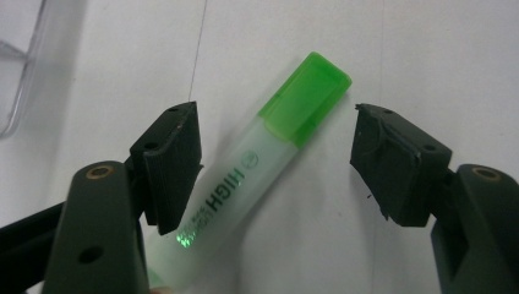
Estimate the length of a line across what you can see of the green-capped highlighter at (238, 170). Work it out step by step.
True size ≈ 2.4 cm
Opposite edges: (221, 156), (263, 192)
Size in pixels = √((263 − 221)² + (192 − 156)²) = 55 px
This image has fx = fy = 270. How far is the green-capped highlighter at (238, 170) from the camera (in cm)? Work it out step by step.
Depth = focal length × true size ÷ size in pixels = 270 × 2.4 ÷ 55 = 11.8 cm
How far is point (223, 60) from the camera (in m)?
0.133
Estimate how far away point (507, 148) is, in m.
0.121
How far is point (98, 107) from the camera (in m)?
0.131
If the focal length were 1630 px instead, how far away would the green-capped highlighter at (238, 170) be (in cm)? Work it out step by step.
Depth = focal length × true size ÷ size in pixels = 1630 × 2.4 ÷ 55 = 71.1 cm
